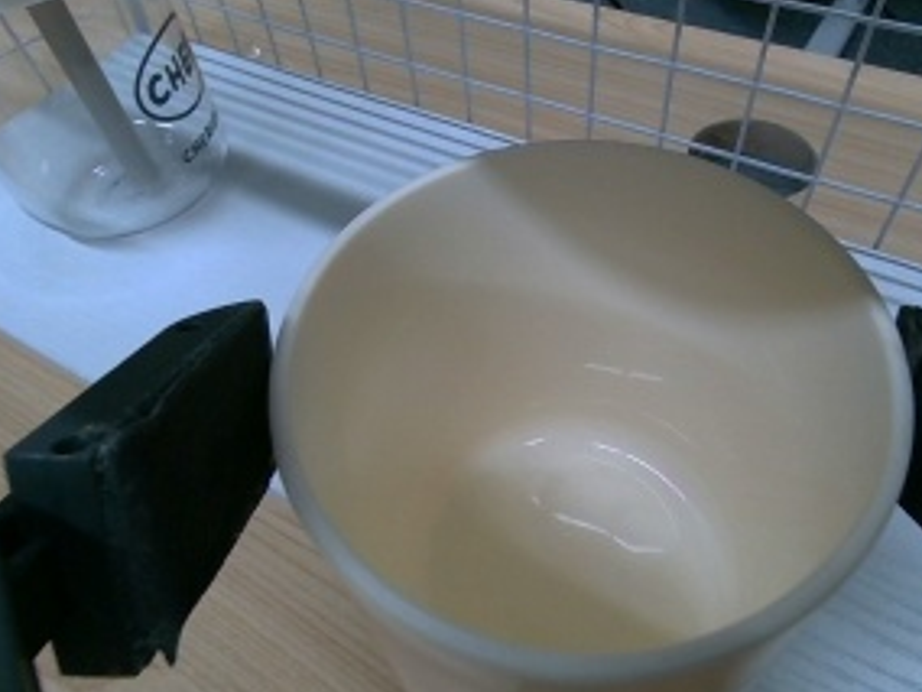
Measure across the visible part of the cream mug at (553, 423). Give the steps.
Actual span ≈ 7.1 cm
Edge pixels: (274, 423), (910, 423)
Span in pixels = 910 − 274 = 636 px
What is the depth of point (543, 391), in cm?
14.3
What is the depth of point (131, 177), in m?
0.220
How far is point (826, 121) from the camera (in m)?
0.287
